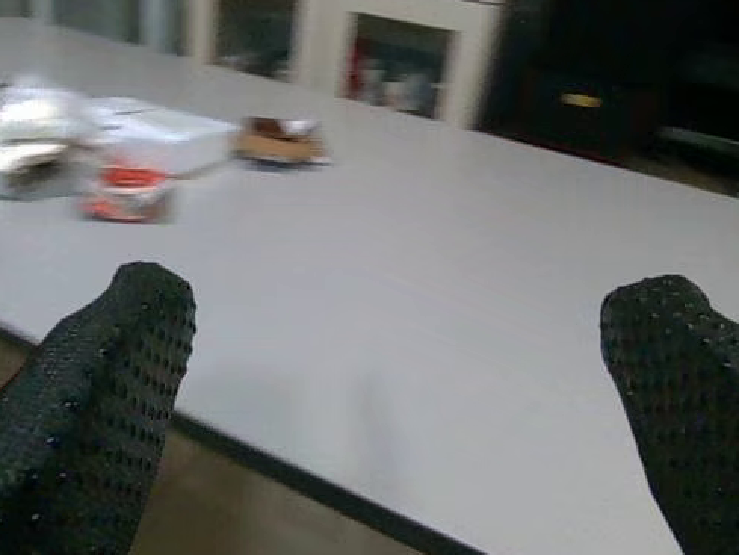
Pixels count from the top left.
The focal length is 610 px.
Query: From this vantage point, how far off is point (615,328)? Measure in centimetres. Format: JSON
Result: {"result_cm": 9.9}
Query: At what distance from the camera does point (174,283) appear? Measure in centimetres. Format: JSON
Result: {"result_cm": 9.3}
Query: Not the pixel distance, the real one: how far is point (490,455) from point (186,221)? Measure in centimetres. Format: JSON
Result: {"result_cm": 28.9}
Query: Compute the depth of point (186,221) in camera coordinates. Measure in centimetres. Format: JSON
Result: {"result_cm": 46.2}
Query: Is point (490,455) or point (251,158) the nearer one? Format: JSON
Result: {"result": "point (490,455)"}
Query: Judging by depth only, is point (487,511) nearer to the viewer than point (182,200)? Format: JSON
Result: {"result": true}
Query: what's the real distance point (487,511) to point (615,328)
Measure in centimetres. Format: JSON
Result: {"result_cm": 19.0}
